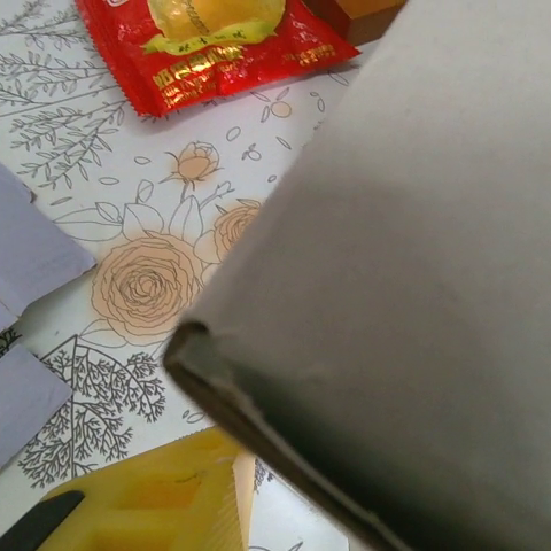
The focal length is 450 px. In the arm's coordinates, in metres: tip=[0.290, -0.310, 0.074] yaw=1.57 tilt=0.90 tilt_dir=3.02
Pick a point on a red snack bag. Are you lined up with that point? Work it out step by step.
Red snack bag: at (176, 54)
Where the gripper would land if it went straight down: (280, 457)
Gap right in the picture ~ -0.046 m
Gap up in the picture ~ 0.154 m
Picture right, in the arm's axes = (cos(yaw), sin(yaw)) = (cos(1.57), sin(1.57)) = (0.001, 1.000)
Picture up, in the arm's axes = (-sin(yaw), cos(yaw)) = (-1.000, 0.001)
Move = gap right * picture right + gap up * picture up = -0.046 * (0.001, 1.000) + 0.154 * (-1.000, 0.001) = (-0.154, -0.046) m
Goal = tip + move = (0.290, -0.310) + (-0.154, -0.046) = (0.136, -0.356) m
Distance to move = sqrt((-0.154)**2 + (-0.046)**2) = 0.161 m
Lined up (within 0.02 m)? 0.161 >= 0.02, so no
